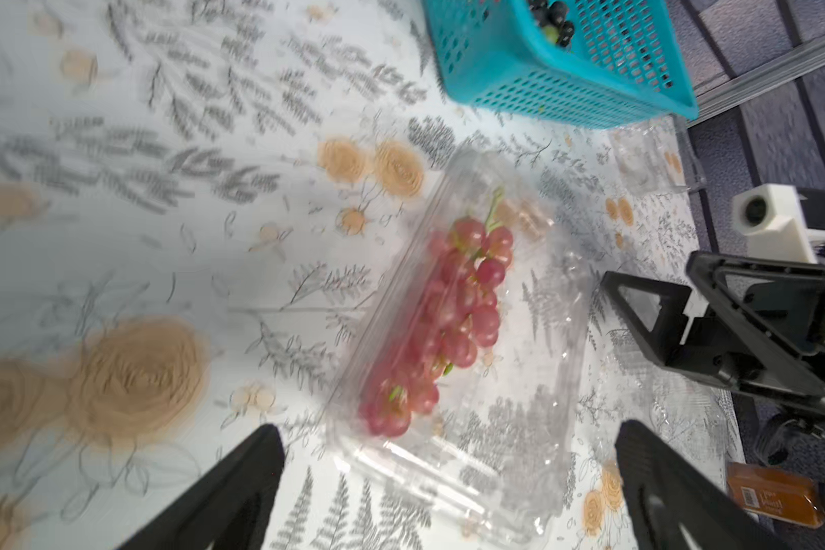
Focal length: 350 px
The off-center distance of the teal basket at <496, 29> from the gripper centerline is thirty-three millimetres to the right.
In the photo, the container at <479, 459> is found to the right of the gripper.
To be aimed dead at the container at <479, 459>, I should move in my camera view down.
